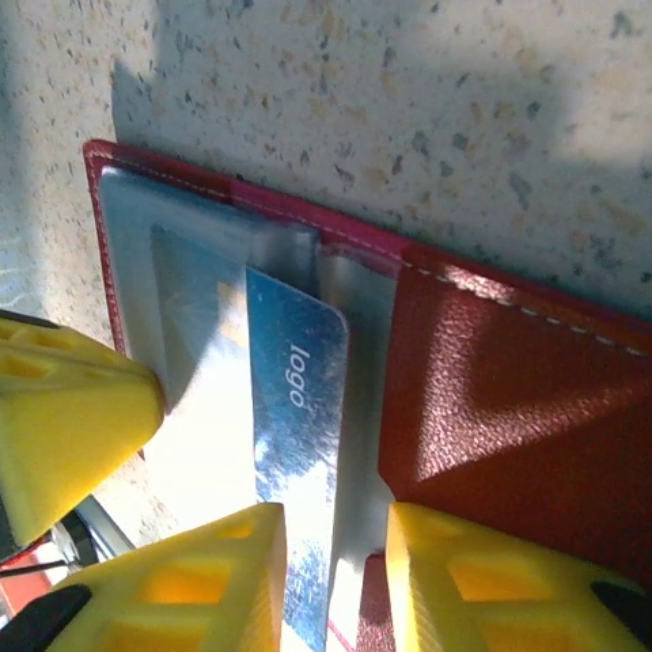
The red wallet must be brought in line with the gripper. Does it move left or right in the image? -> left
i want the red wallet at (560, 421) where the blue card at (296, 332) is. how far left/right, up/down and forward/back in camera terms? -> 3.3 centimetres to the left, then 1.1 centimetres up, then 2.1 centimetres forward
